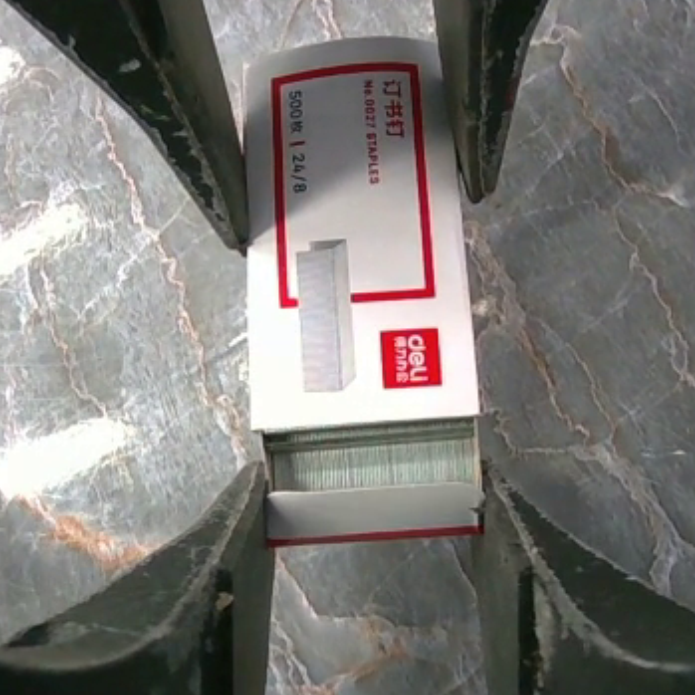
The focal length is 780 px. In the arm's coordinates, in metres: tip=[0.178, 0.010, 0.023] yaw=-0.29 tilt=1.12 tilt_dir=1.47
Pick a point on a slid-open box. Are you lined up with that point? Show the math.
Slid-open box: at (361, 333)
Going straight down, the gripper lands at: (375, 484)
Offset right in the image: about 0.005 m
Offset up in the image: about 0.024 m
Image right, in the arm's axes = (cos(yaw), sin(yaw)) = (cos(-0.29), sin(-0.29)) = (0.958, -0.286)
Image up, in the arm's axes = (-sin(yaw), cos(yaw)) = (0.286, 0.958)
Move = offset right * image right + offset up * image up = 0.005 * (0.958, -0.286) + 0.024 * (0.286, 0.958) = (0.012, 0.022) m
Target = tip + move = (0.178, 0.010) + (0.012, 0.022) = (0.190, 0.032) m
Length of the move = sqrt(0.012^2 + 0.022^2) = 0.025 m
Lined up (within 0.02 m)? 0.025 >= 0.02, so no
